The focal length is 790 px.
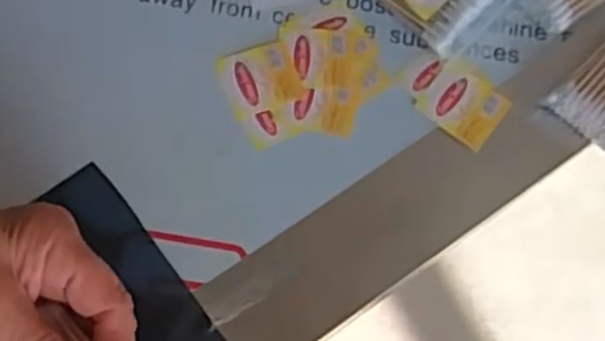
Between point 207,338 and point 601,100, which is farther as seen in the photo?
point 601,100

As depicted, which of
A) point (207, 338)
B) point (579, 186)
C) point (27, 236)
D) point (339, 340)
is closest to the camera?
point (27, 236)

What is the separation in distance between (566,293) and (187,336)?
0.635 metres

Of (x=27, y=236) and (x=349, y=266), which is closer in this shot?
(x=27, y=236)

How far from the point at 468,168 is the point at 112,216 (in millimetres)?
194

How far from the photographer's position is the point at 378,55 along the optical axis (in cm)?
46.5

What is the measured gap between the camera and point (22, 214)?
31.2 centimetres

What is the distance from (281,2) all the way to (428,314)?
0.506 meters

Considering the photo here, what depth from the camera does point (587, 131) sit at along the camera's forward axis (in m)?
0.458

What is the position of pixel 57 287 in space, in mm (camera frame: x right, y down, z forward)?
(-99, 47, 309)

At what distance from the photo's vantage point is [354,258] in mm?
412

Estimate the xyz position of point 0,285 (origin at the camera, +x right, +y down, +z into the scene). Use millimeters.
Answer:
(-118, 45, 295)

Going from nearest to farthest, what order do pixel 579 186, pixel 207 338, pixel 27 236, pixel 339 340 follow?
1. pixel 27 236
2. pixel 207 338
3. pixel 339 340
4. pixel 579 186

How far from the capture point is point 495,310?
2.928 ft

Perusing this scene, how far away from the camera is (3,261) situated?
29.9cm

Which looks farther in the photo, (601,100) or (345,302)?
(601,100)

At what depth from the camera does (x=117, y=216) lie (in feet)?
1.342

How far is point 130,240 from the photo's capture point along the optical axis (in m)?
0.406

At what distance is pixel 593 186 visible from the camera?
0.946 meters

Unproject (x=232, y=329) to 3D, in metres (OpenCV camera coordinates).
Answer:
(-0.035, 0.080, 0.391)

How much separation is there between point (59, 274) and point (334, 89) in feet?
0.667

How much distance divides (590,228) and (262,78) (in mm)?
612

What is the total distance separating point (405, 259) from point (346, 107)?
93 millimetres
